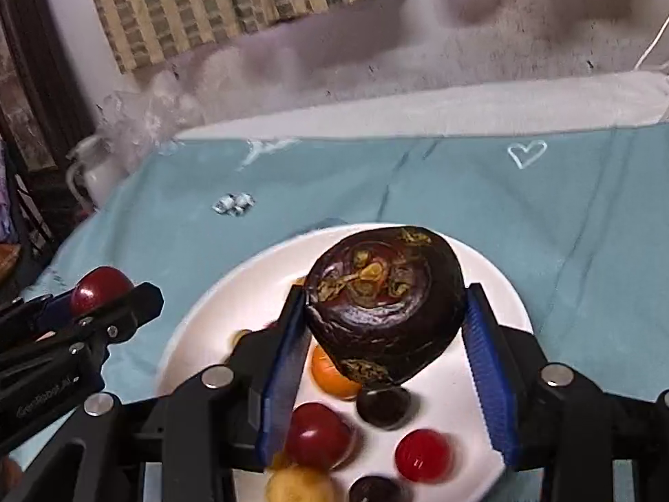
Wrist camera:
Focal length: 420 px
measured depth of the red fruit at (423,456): 7.2 in
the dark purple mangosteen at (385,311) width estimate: 1.7 in
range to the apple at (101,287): 6.8 in
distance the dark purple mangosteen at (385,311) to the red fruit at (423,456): 5.2 in
